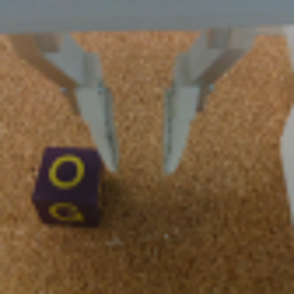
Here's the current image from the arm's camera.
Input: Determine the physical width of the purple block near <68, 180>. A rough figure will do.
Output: 0.03 meters
